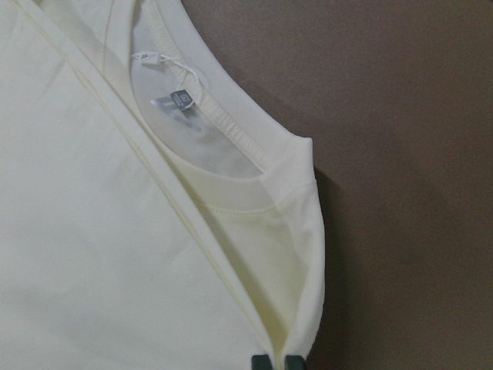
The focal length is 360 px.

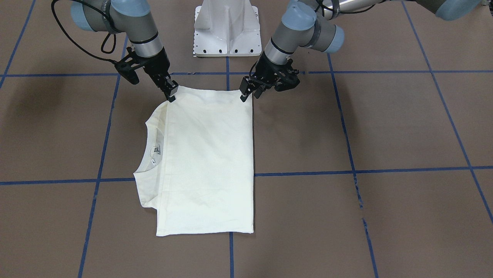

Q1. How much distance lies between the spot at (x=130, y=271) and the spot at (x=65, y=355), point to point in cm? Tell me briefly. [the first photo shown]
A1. Close to 8.5 cm.

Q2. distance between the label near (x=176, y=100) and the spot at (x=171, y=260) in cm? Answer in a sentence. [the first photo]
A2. It comes to 10.8 cm.

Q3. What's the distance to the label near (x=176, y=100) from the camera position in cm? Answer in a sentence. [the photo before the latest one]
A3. That's 24.3 cm.

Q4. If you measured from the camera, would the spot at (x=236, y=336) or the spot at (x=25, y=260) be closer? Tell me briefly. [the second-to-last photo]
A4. Going with the spot at (x=236, y=336).

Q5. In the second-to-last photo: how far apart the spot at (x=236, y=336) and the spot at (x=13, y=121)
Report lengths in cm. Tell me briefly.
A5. Around 22.7 cm.

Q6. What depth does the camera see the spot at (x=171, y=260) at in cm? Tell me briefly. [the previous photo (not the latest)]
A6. Close to 23.6 cm.

